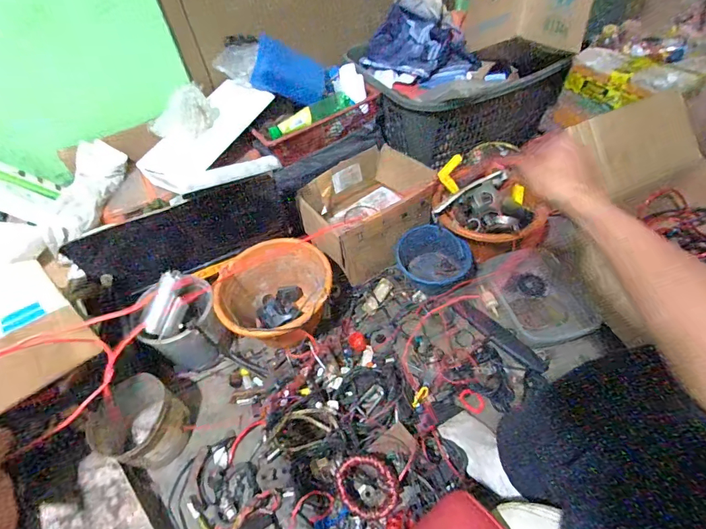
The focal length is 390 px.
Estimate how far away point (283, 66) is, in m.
0.96
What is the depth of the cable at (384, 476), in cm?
64.7
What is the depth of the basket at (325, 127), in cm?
100.5
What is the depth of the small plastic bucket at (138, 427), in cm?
77.8
